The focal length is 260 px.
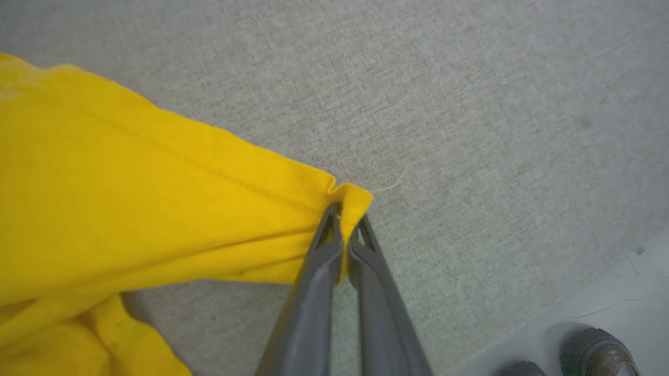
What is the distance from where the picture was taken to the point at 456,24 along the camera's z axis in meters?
0.14

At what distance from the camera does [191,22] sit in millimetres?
130

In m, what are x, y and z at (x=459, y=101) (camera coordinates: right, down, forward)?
(0.067, -0.046, 0.137)

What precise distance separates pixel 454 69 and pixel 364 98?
53 millimetres

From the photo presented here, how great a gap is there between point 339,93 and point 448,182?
0.07 meters

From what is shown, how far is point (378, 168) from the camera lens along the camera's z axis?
13.2 cm

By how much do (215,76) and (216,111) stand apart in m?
0.02

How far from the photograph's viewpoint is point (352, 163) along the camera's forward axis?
0.430 ft

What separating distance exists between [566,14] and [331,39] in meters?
0.14

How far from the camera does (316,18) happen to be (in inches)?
5.29

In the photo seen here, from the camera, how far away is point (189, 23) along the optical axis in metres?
0.13

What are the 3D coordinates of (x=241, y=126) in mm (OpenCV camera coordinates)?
(-46, -30, 128)

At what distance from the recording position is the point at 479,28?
14.0cm

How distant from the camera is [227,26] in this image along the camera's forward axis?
0.13m
